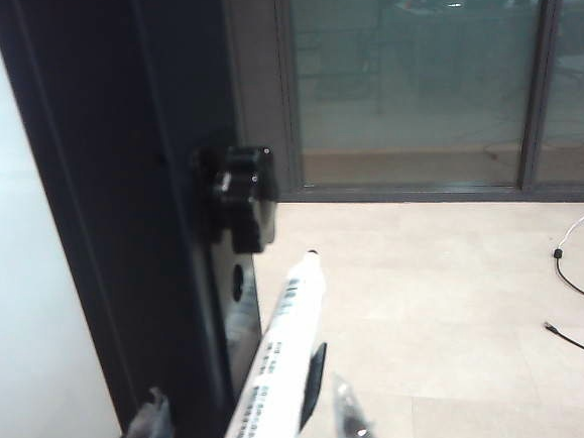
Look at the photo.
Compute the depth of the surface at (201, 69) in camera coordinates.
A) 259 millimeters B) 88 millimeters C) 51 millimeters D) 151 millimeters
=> B)
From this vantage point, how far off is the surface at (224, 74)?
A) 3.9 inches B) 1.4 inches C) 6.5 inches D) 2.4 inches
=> A)
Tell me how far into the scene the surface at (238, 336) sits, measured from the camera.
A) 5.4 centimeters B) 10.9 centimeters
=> B)
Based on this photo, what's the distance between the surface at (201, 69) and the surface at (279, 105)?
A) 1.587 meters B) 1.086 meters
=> A)
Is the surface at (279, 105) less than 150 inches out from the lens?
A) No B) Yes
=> B)
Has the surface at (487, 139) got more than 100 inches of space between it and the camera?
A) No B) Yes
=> A)
